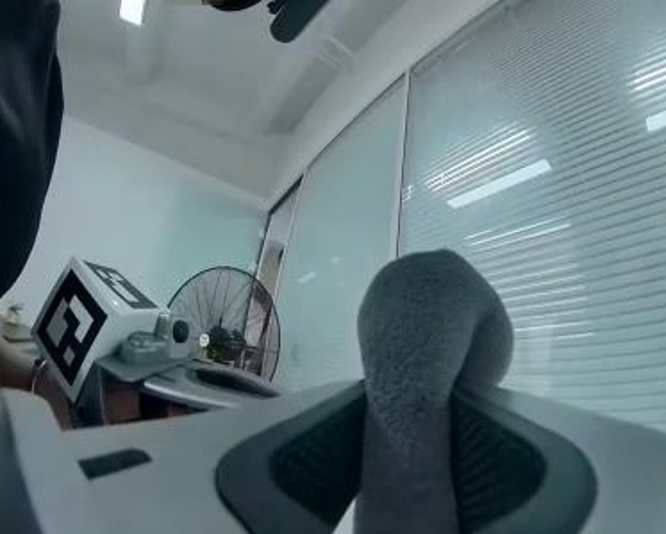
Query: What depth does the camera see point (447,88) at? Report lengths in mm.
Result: 780 mm
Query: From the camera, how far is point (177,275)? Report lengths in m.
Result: 2.179 m
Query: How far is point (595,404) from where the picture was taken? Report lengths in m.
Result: 0.265 m
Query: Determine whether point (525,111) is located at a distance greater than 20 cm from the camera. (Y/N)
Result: Y
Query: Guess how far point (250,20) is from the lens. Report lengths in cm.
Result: 177.6 cm
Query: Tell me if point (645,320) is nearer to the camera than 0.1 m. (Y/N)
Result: N
